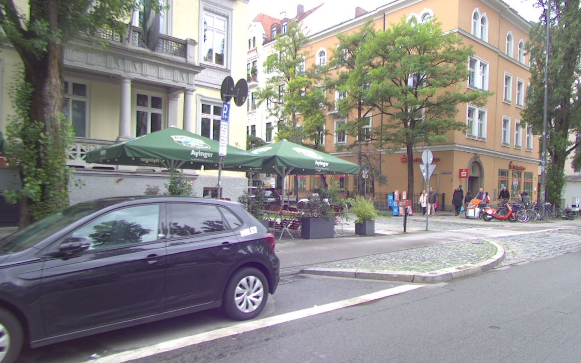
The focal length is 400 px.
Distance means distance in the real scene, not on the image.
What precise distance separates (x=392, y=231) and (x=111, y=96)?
1118 centimetres

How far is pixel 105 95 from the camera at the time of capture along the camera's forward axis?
575 inches

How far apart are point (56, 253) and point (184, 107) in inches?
473

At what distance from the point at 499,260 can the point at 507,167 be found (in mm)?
31015

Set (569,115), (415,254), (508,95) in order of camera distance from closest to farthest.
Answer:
(415,254) → (569,115) → (508,95)

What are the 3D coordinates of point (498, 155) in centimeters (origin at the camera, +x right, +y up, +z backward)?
(1799, 213, -3457)

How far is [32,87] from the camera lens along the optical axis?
756 centimetres

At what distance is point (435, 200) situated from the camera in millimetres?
24674

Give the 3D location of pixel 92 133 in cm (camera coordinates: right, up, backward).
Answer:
(-699, 163, -1433)

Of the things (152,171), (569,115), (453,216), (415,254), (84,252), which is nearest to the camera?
(84,252)

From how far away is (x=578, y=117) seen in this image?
25.0 metres

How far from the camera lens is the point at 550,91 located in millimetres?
25835

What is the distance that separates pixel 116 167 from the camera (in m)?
13.3

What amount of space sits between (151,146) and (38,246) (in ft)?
17.8

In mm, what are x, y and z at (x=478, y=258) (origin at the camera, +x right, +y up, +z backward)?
(4073, -1612, -8621)

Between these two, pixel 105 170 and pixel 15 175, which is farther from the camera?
pixel 105 170

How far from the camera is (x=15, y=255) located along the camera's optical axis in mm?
3305

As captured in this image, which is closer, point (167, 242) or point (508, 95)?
point (167, 242)

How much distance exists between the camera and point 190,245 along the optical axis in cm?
426

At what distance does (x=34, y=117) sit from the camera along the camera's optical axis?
7.62m

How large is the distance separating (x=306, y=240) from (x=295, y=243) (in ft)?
2.00

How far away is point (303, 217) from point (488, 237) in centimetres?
611

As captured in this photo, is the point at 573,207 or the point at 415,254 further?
the point at 573,207
